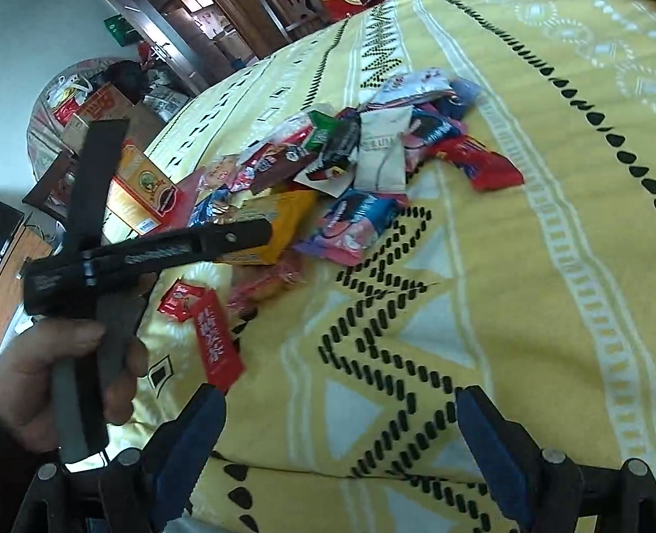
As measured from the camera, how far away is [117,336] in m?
0.159

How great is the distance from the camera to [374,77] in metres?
0.438

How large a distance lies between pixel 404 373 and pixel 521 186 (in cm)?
15.0

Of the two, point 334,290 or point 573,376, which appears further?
point 334,290

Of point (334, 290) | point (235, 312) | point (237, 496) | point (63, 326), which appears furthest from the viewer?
point (235, 312)

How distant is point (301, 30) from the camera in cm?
159.0

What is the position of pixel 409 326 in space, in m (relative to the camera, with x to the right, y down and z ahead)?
(0.041, 0.030, 0.159)

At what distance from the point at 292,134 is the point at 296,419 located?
301 mm

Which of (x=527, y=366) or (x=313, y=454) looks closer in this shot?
(x=527, y=366)

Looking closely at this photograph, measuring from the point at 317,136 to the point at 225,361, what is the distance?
22.3 cm

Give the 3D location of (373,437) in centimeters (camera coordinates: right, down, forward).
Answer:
(2.1, 8.1, 14.0)

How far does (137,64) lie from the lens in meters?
1.753

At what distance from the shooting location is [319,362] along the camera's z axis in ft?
0.601

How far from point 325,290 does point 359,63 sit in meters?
0.487

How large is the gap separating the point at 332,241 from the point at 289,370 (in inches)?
3.63

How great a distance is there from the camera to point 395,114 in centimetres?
24.3

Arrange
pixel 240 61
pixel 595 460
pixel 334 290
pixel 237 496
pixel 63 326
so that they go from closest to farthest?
1. pixel 595 460
2. pixel 63 326
3. pixel 237 496
4. pixel 334 290
5. pixel 240 61

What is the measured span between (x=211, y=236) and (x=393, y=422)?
135mm

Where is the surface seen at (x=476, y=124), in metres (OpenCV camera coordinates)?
(0.133, -0.133, 0.259)

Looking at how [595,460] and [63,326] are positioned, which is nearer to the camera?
[595,460]

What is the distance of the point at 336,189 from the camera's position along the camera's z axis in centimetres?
26.8

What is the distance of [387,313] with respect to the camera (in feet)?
0.564

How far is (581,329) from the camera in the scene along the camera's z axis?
109mm
